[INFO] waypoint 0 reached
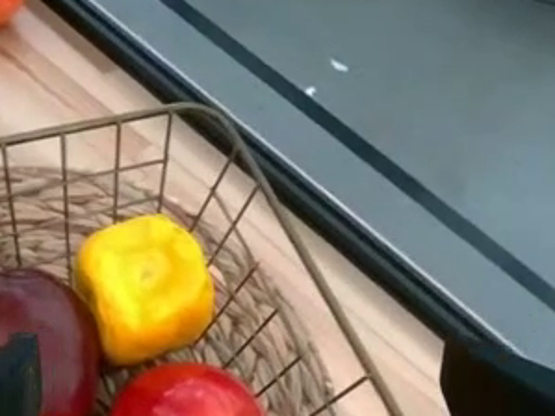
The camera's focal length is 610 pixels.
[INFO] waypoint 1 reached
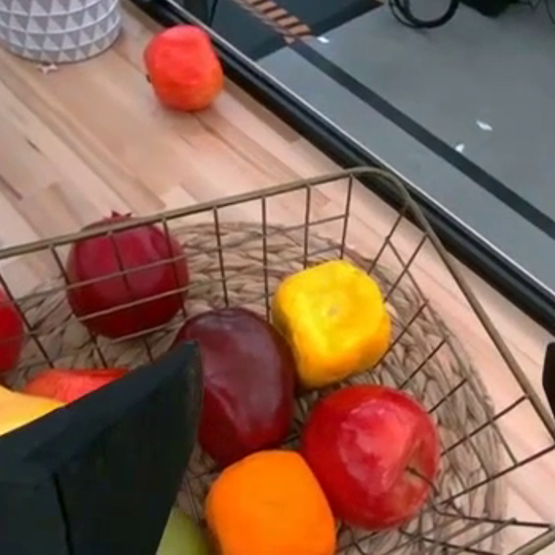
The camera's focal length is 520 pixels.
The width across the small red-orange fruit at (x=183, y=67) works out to 6.8 centimeters.
